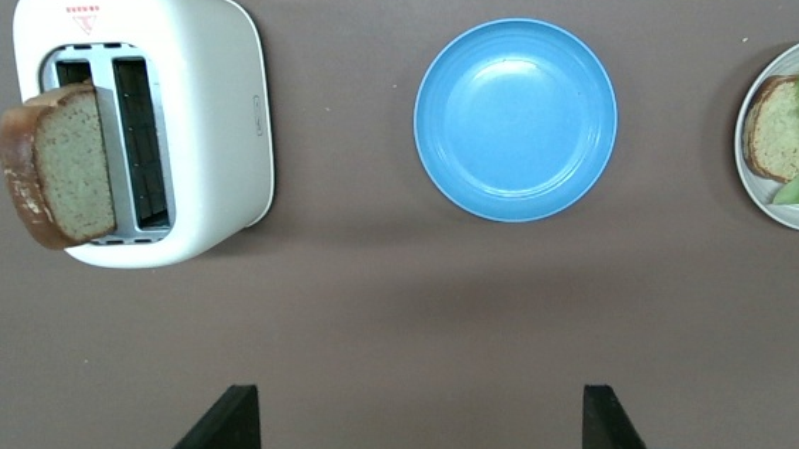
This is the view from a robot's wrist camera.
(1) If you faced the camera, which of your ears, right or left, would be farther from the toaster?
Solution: left
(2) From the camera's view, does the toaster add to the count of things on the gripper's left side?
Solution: yes
